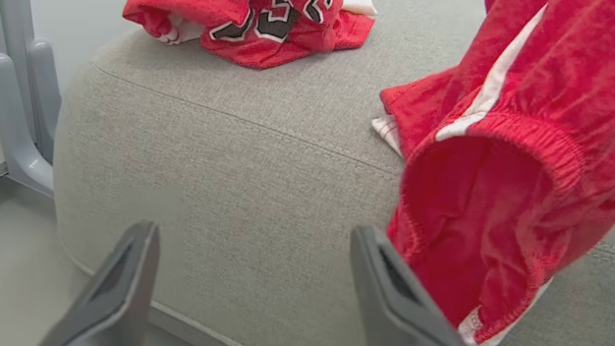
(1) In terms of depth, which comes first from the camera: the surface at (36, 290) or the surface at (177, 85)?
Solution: surface at (177, 85)
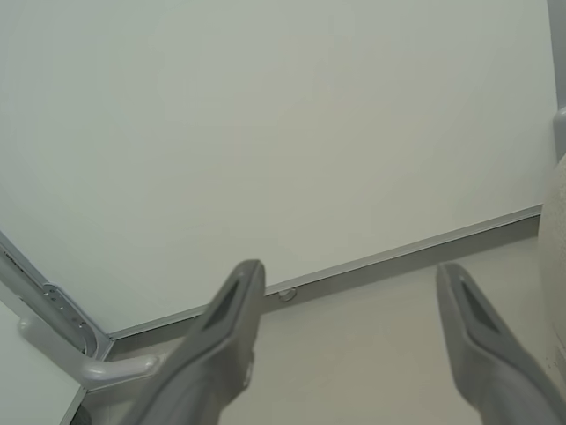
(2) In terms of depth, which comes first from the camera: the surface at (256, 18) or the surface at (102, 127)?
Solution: surface at (256, 18)
